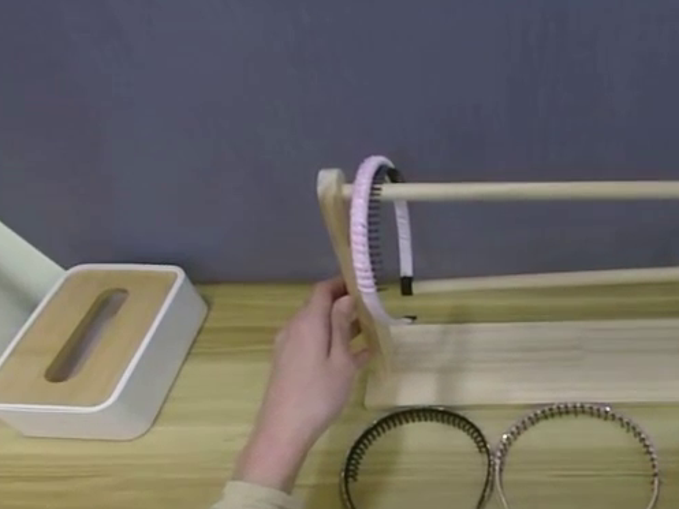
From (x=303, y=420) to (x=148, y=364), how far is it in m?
0.236

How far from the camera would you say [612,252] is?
591 mm

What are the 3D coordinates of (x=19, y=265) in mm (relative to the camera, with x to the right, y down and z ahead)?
(-295, 16, 704)

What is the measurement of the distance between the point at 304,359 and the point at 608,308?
1.025ft

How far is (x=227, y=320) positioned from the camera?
685 mm

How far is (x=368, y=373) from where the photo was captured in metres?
0.578

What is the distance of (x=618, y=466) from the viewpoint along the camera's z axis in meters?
0.456

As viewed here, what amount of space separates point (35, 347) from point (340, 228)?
1.174 feet

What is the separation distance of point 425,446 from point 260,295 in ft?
0.890

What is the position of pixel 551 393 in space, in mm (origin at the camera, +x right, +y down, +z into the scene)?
(180, 133, 522)

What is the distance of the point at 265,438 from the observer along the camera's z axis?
41.5cm

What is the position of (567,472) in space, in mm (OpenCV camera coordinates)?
(175, 191, 463)

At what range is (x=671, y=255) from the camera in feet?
1.897

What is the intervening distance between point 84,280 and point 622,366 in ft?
1.705

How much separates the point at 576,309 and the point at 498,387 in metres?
0.124

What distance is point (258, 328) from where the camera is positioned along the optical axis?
26.49 inches

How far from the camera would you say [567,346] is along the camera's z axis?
55.6 centimetres

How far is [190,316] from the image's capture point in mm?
667
